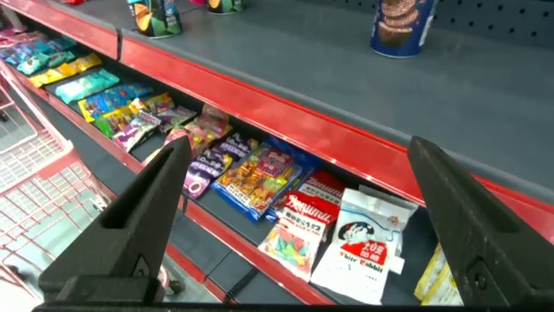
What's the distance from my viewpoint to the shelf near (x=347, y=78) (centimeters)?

33 cm

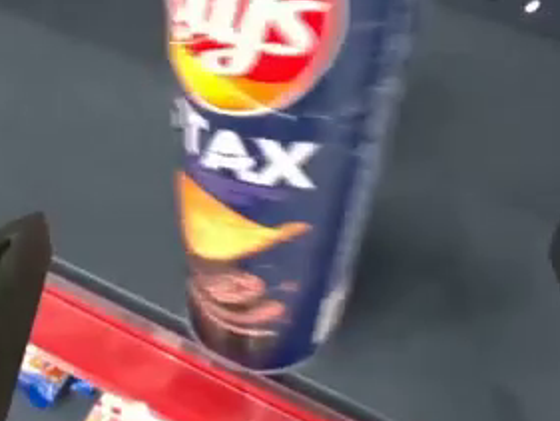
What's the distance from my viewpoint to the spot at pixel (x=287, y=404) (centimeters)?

26 cm

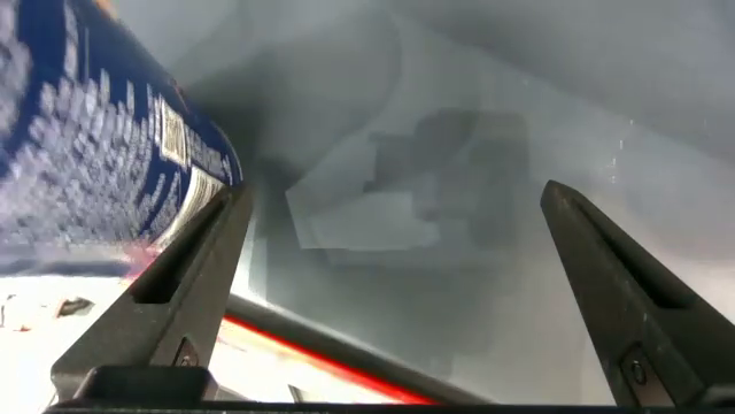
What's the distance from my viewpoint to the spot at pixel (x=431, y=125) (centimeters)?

17 cm

